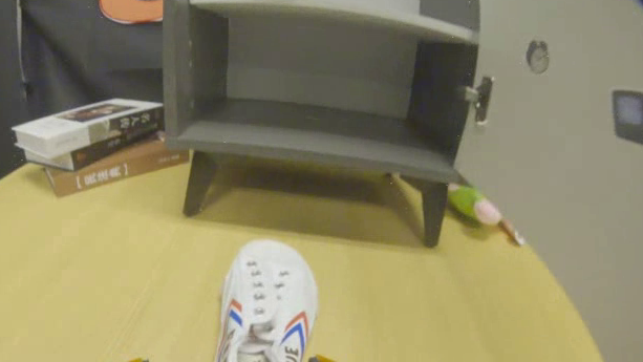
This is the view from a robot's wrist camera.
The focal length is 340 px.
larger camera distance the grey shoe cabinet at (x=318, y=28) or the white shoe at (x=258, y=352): The grey shoe cabinet
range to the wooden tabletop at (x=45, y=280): 25.5 centimeters
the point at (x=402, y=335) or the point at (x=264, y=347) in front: The point at (x=264, y=347)
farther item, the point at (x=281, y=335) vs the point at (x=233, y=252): The point at (x=233, y=252)
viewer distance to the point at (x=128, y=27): 70.4 centimeters
